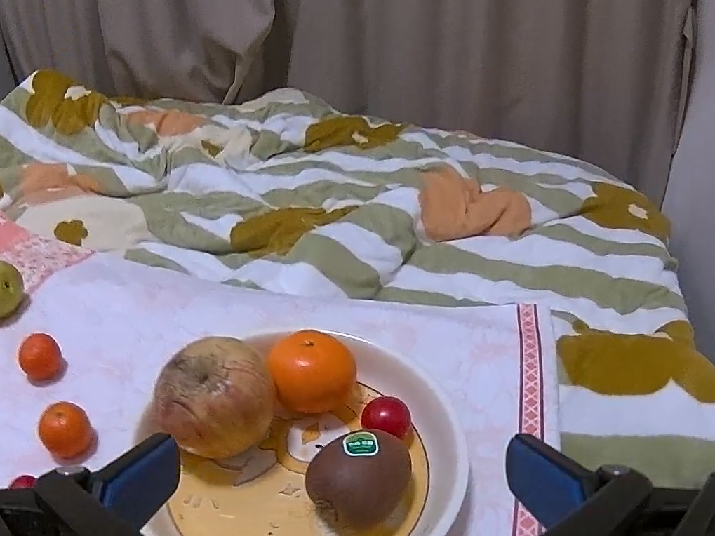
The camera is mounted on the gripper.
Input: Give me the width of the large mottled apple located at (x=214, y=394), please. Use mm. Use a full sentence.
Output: The large mottled apple located at (x=214, y=394) has a width of 71 mm.
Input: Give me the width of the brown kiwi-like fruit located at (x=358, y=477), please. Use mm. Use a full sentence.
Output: The brown kiwi-like fruit located at (x=358, y=477) has a width of 60 mm.
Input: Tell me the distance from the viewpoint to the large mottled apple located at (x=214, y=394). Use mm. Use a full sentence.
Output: The camera sees the large mottled apple located at (x=214, y=394) at a depth of 281 mm.
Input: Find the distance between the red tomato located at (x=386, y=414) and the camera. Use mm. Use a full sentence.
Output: From the lens, the red tomato located at (x=386, y=414) is about 319 mm away.
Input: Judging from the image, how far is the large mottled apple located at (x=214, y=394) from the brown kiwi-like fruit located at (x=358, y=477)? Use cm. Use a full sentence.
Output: The straight-line distance between the large mottled apple located at (x=214, y=394) and the brown kiwi-like fruit located at (x=358, y=477) is 9.0 cm.
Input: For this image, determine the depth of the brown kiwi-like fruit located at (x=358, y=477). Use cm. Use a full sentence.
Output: The estimated depth of the brown kiwi-like fruit located at (x=358, y=477) from the camera is 26.7 cm.
